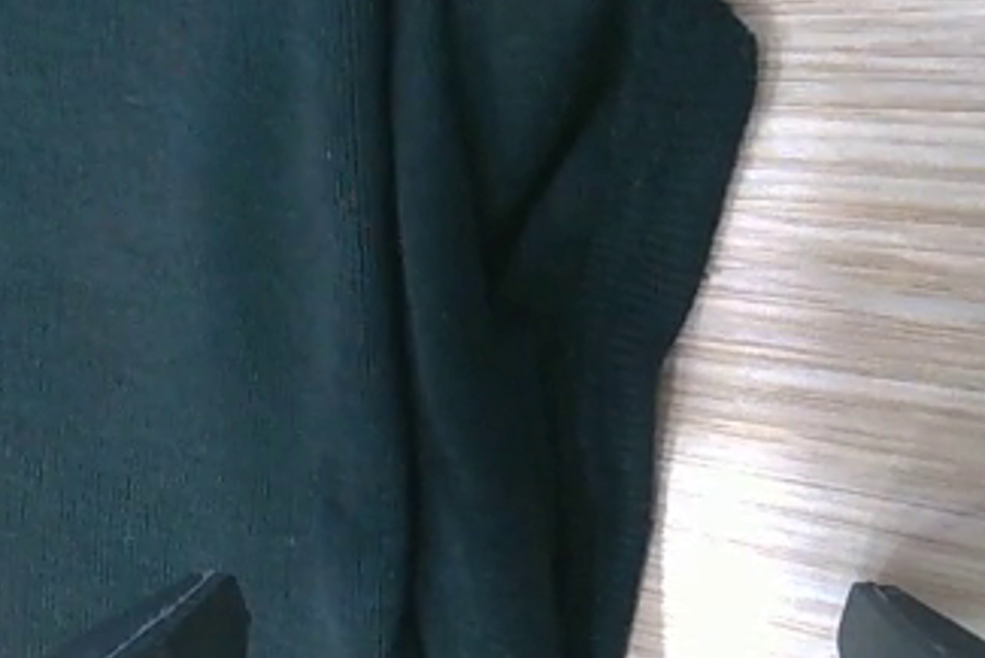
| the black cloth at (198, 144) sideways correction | 4 centimeters left. |
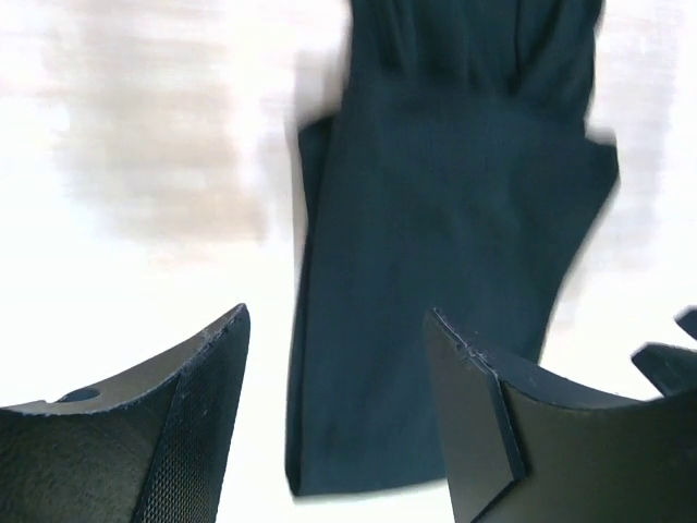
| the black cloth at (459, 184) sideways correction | 7 centimeters right. |
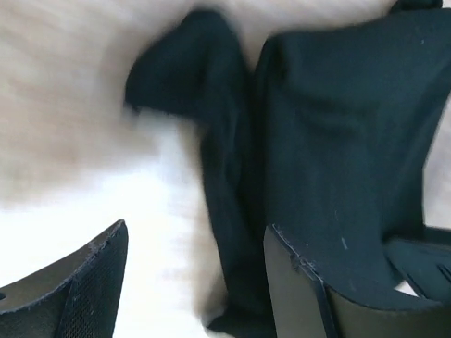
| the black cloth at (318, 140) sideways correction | 7 centimeters right. |
